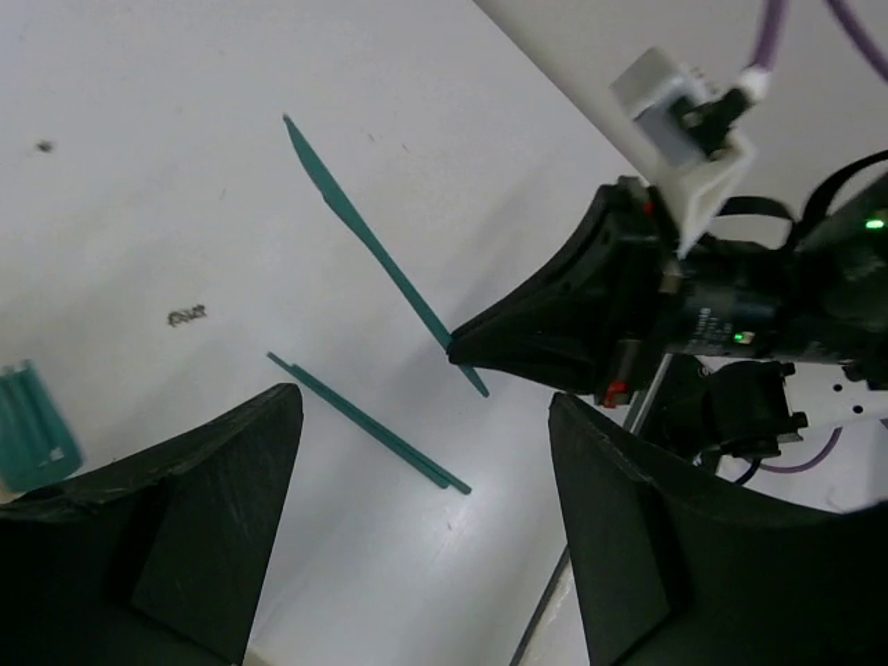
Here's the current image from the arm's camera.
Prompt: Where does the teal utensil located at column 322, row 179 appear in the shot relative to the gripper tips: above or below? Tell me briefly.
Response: In the shot, the teal utensil located at column 322, row 179 is above the gripper tips.

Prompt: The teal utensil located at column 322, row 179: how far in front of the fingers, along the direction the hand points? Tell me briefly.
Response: Roughly 362 millimetres.

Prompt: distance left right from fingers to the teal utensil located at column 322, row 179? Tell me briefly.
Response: Looks like 113 millimetres left.

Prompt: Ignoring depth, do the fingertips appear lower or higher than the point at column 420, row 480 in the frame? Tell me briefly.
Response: The fingertips are higher in the frame.

